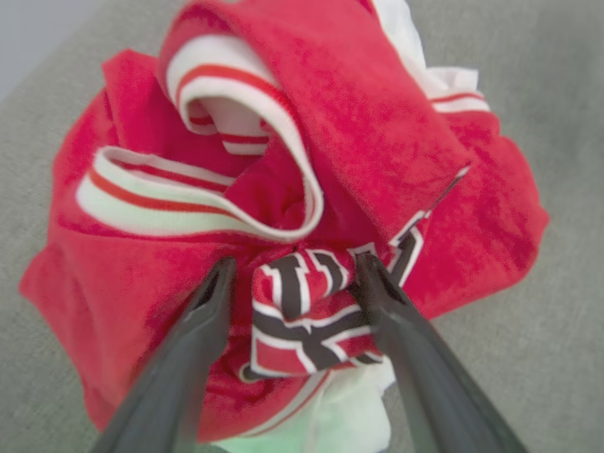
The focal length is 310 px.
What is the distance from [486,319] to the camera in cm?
14.8

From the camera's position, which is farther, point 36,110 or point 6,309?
point 36,110

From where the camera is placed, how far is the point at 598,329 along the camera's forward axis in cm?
15.5

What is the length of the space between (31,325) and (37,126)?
0.365 feet

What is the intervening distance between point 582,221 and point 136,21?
298mm

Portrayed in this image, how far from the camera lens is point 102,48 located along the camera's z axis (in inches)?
7.55

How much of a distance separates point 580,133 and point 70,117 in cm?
30.2

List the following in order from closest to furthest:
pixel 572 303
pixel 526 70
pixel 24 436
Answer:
pixel 24 436 → pixel 572 303 → pixel 526 70

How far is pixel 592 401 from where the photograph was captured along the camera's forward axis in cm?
14.7

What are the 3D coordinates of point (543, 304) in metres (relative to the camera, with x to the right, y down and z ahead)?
(0.118, 0.038, 0.154)

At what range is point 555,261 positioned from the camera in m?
0.160

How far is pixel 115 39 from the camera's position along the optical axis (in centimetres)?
19.4

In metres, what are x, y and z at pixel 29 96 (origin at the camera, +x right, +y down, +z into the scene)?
(-0.164, -0.078, 0.179)

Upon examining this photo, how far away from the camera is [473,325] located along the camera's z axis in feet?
0.483

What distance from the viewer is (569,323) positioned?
6.04 inches

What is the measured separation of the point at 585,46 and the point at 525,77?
2.73 inches

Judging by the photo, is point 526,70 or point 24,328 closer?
point 24,328
